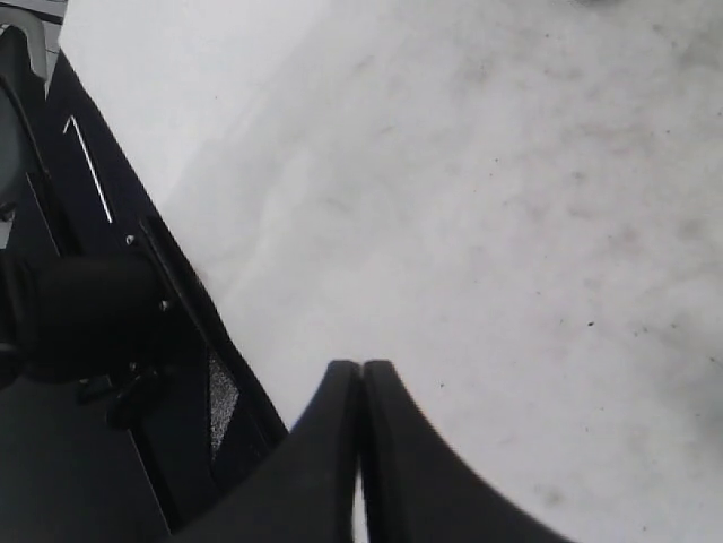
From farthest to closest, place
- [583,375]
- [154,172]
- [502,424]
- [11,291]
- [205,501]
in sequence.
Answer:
[154,172], [205,501], [11,291], [502,424], [583,375]

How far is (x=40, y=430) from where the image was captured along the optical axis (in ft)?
2.08

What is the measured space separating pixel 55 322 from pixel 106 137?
0.667 feet

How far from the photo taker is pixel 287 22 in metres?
0.33

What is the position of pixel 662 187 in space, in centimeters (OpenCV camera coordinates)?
(10.6, -2.1, 19.7)

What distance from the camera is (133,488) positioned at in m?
0.47

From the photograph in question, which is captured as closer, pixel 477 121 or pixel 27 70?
pixel 477 121

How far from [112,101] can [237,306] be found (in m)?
0.25

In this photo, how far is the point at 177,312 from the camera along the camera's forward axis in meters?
0.41

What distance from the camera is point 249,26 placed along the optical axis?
357 millimetres

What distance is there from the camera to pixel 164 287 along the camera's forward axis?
1.360 feet

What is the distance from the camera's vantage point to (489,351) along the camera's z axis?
0.24 metres

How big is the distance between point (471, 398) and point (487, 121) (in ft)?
0.41

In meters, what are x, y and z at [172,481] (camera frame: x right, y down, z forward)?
(-0.147, 0.180, 0.428)

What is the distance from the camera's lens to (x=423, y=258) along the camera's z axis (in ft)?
0.88

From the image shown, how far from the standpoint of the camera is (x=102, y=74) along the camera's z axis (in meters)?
0.51

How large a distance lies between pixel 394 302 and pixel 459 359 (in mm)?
45

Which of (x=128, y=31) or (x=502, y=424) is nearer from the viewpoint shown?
(x=502, y=424)

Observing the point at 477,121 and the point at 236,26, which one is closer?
the point at 477,121

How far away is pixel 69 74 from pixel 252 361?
1.272 ft

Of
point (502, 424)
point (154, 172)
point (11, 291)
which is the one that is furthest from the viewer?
point (154, 172)

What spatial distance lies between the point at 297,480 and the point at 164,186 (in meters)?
0.40

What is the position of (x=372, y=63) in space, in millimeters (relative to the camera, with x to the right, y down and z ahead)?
(5, -95, 287)
